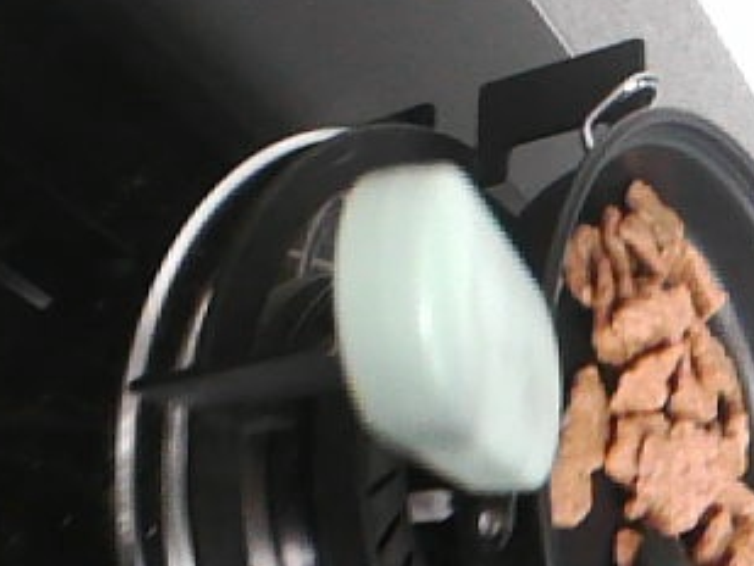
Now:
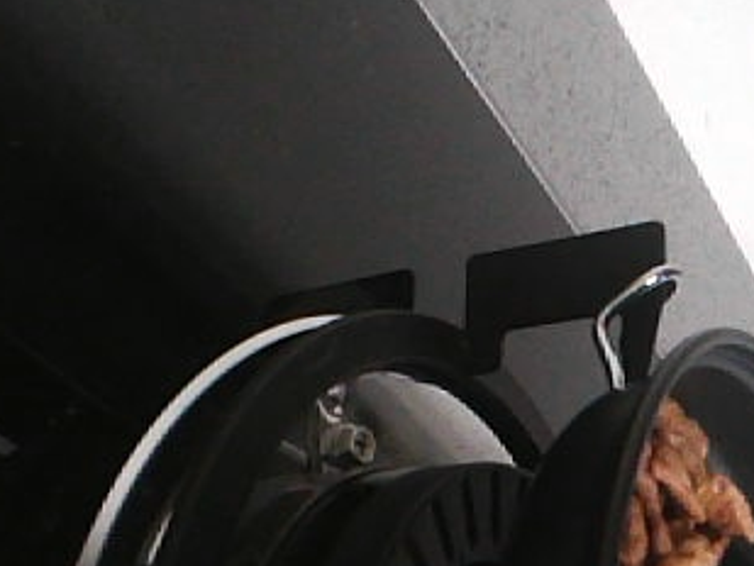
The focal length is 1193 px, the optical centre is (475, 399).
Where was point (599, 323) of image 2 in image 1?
[586, 128]
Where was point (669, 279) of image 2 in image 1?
[648, 85]
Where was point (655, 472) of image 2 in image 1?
[622, 234]
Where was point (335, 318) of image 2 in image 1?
[359, 132]
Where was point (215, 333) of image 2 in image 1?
[255, 137]
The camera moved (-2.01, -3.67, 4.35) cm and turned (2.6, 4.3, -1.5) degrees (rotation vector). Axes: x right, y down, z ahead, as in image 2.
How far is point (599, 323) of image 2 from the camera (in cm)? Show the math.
Match in image 1: (586, 128)
Lens distortion: small
With the camera's turn undone = (586, 128) rotated by (-2.6, -4.3, 1.5) degrees = (502, 187)
Shift in y = 187 - 323 = -136 px
Pixels from centre = 187 - 399 = -212 px
Depth = (focal length * move down - pixels from centre * move ahead) / shift = (1193 * (-3.67) - (-212) * 4.35) / (-136) = (-4378.31 - (-922.2)) / (-136) = -3456.11 / (-136) = 25.4 cm
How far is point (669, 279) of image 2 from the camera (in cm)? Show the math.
Match in image 1: (648, 85)
Lens distortion: small
With the camera's turn undone = (648, 85) rotated by (-2.6, -4.3, 1.5) degrees = (563, 148)
Shift in y = 148 - 279 = -131 px
Pixels from centre = 148 - 399 = -251 px
Depth = (focal length * move down - pixels from centre * move ahead) / shift = (1193 * (-3.67) - (-251) * 4.35) / (-131) = (-4378.31 - (-1091.85)) / (-131) = -3286.46 / (-131) = 25.1 cm
